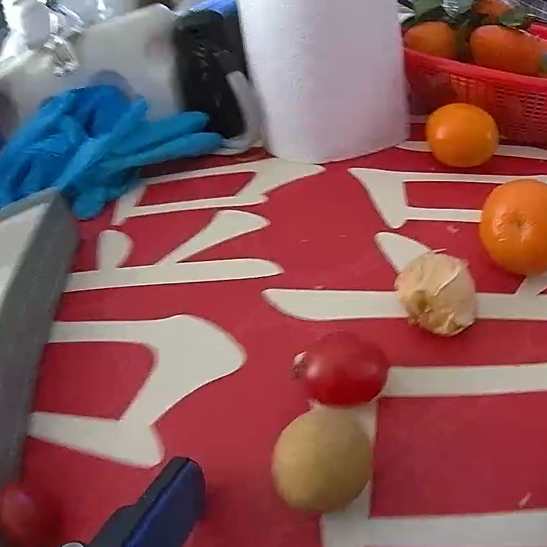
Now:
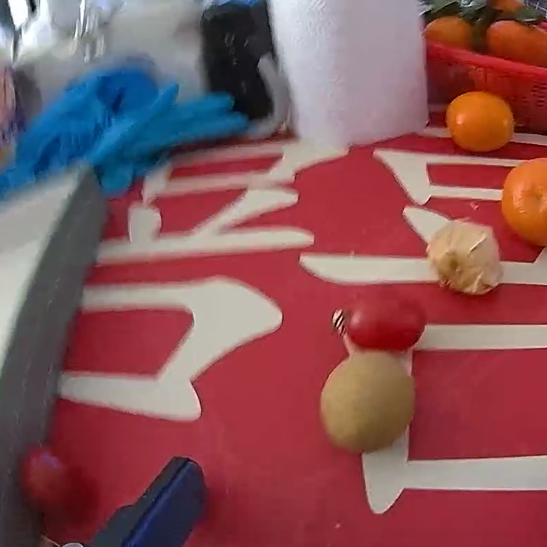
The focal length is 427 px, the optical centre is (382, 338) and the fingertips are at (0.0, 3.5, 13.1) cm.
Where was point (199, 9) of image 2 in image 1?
[172, 19]
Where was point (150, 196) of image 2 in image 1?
[121, 220]
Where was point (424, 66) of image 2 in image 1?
[403, 75]
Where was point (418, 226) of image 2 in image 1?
[390, 254]
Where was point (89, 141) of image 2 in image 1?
[61, 161]
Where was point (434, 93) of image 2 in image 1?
[416, 103]
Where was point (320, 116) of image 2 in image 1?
[294, 131]
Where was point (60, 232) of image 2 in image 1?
[31, 259]
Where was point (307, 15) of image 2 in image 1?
[279, 25]
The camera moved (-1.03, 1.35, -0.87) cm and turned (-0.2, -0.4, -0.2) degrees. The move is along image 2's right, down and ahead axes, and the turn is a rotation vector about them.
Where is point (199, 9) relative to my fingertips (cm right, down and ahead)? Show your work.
Same point in image 1: (172, 19)
Lens distortion: too large to triangulate
Depth ≈ 18.3 cm
Right of the camera ≈ -11.1 cm
Down from the camera ≈ -19.9 cm
Offset = (right, down, depth) − fingertips = (-11.1, -19.9, 18.3) − (0.0, 3.5, 13.1) = (-11.1, -23.4, 5.2) cm
Is that point where the fingertips would close? no
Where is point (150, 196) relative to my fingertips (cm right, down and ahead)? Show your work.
Same point in image 1: (121, 220)
Lens distortion: too large to triangulate
Depth ≈ 20.1 cm
Right of the camera ≈ -12.8 cm
Down from the camera ≈ -7.8 cm
Offset = (right, down, depth) − fingertips = (-12.8, -7.8, 20.1) − (0.0, 3.5, 13.1) = (-12.8, -11.3, 7.0) cm
Is that point where the fingertips would close? no
